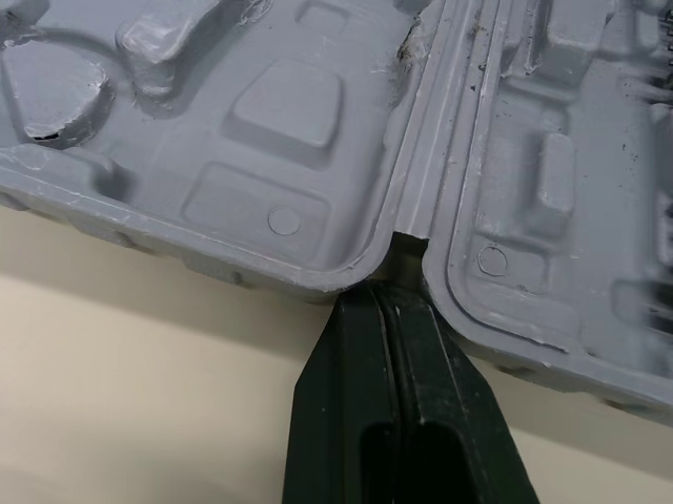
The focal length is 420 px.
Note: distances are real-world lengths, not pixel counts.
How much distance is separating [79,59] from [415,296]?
0.328 feet

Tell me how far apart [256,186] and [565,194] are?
77mm

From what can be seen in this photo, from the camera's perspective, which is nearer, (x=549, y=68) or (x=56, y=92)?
(x=56, y=92)

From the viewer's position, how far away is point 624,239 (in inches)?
4.33

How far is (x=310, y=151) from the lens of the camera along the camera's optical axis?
4.10 inches

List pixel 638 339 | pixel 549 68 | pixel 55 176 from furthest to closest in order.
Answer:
pixel 549 68 → pixel 638 339 → pixel 55 176

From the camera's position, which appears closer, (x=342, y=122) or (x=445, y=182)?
(x=445, y=182)

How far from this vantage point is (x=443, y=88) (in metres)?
0.103

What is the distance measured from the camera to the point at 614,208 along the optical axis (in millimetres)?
114

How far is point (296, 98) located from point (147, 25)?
39 mm

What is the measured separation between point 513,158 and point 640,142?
0.044 meters

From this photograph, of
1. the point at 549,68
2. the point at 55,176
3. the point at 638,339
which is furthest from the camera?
the point at 549,68

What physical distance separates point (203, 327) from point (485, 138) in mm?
79

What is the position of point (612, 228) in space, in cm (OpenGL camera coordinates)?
(7.3, 0.7, -11.1)

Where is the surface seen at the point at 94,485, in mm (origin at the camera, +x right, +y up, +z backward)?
(-49, -46, -82)

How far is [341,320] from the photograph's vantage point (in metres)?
0.074

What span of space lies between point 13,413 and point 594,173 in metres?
0.155

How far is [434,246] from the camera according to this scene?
0.080 m

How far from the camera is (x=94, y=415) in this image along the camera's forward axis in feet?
0.285

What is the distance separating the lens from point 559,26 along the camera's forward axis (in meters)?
0.123

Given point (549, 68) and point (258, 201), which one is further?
point (549, 68)

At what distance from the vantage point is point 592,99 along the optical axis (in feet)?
0.427

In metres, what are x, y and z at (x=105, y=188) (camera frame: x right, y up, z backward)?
(-0.049, 0.014, -0.085)
